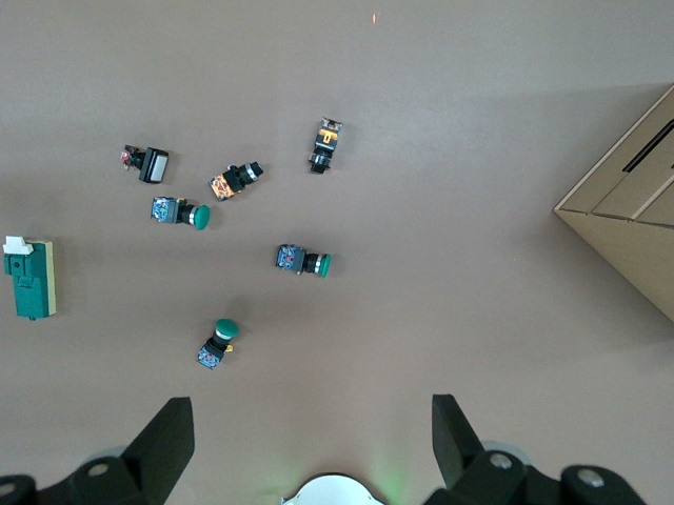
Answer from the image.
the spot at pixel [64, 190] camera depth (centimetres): 62.8
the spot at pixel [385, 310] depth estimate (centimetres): 65.5
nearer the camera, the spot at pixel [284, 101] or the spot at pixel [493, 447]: spot at pixel [284, 101]
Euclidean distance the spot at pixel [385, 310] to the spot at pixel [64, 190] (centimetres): 53.7
